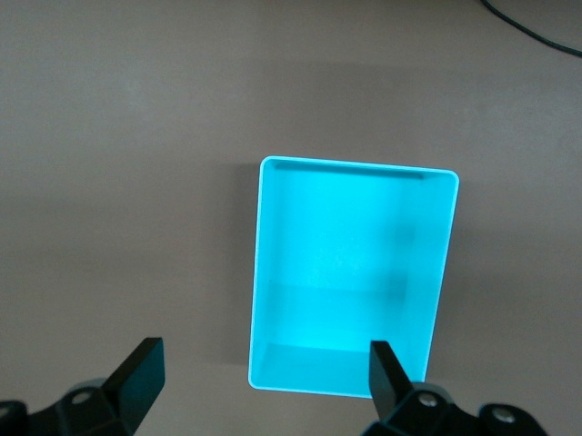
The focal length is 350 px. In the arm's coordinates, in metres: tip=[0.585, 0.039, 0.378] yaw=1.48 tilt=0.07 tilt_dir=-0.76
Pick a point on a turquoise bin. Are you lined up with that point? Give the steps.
Turquoise bin: pixel (352, 233)
Spot straight below the gripper: (294, 216)
Gap right in the image ≈ 0.088 m
Gap up in the image ≈ -0.028 m
Image right, in the arm's axes = (cos(yaw), sin(yaw)) = (cos(1.48), sin(1.48)) = (0.091, 0.996)
Image up, in the arm's axes = (-sin(yaw), cos(yaw)) = (-0.996, 0.091)
Move = gap right × image right + gap up × image up = 0.088 × (0.091, 0.996) + (-0.028) × (-0.996, 0.091) = (0.036, 0.085) m
Target = tip + move = (0.585, 0.039) + (0.036, 0.085) = (0.621, 0.124) m
Length of the move = √(0.036² + 0.085²) = 0.092 m
Lined up (within 0.02 m)? 0.092 ≥ 0.02, so no
